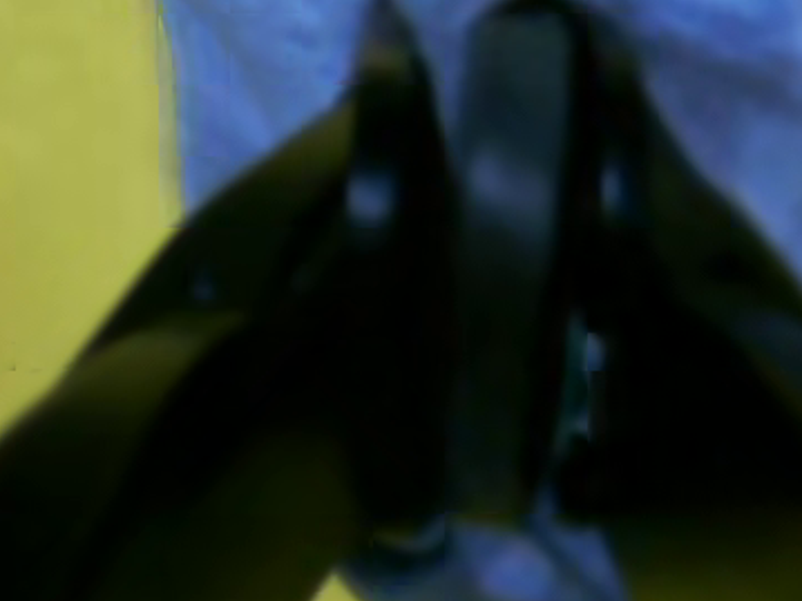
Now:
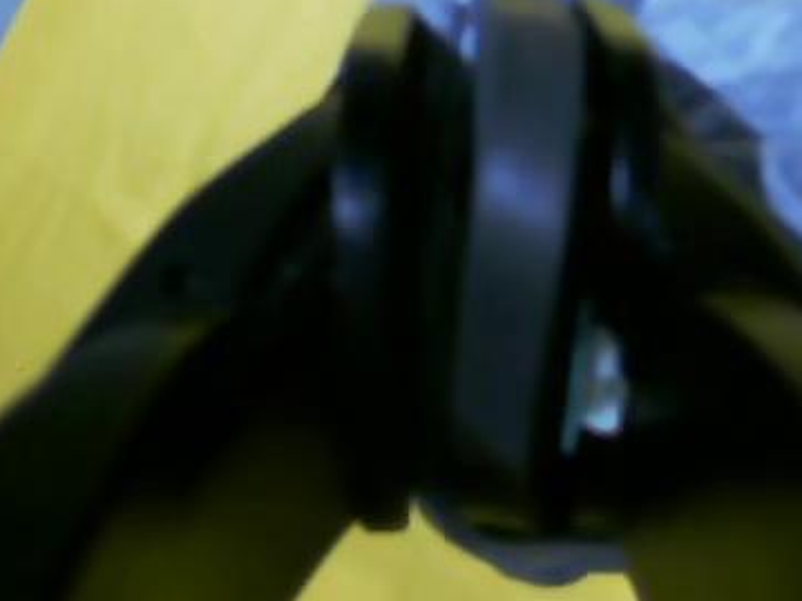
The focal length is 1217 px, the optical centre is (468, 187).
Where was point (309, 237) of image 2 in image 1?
on the gripper
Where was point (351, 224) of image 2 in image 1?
on the gripper
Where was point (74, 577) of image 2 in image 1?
on the gripper
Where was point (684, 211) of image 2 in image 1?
on the gripper
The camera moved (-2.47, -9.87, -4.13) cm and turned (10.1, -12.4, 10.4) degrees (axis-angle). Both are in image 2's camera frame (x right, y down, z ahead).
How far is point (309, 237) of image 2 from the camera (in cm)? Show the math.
Same point in image 1: it moves with the camera, so can't triangulate
Estimated depth ≈ 9.4 cm
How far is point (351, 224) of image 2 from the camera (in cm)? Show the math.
Same point in image 1: it moves with the camera, so can't triangulate
Estimated depth ≈ 9.4 cm
